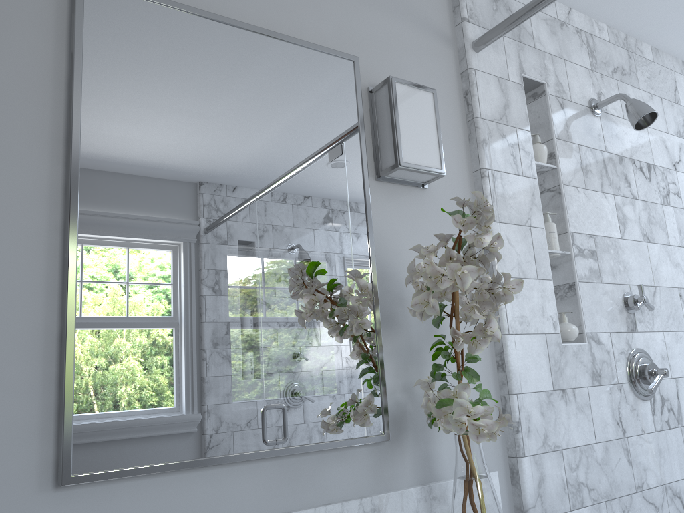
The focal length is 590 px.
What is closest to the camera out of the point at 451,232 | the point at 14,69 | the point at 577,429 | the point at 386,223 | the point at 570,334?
the point at 14,69

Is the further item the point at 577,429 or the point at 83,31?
the point at 577,429

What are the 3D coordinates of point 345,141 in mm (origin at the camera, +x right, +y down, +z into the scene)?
(8, -287, 1483)

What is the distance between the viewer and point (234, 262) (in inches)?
49.0

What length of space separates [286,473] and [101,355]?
0.45 metres

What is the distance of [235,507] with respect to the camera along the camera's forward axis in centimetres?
116

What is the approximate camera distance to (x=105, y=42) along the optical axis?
46.9 inches

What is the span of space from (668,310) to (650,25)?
8.93 feet

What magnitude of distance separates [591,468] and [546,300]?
1.31m

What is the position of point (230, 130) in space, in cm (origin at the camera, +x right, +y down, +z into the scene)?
(-25, -28, 131)

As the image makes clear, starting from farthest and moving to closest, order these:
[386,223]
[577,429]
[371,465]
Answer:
1. [577,429]
2. [386,223]
3. [371,465]

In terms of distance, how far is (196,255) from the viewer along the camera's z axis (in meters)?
1.20

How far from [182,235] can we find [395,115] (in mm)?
641

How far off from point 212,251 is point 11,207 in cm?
37

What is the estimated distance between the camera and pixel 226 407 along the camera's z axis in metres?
1.17

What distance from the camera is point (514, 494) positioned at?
61.7 inches

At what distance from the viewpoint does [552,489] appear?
12.9 ft

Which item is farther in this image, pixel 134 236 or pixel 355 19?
pixel 355 19

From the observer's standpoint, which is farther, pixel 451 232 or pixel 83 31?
pixel 451 232

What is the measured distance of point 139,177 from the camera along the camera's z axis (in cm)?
117

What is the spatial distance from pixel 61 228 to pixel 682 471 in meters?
4.03

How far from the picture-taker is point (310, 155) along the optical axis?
1.41 metres

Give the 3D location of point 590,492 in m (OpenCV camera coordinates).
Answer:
(1.60, 1.52, 3.81)
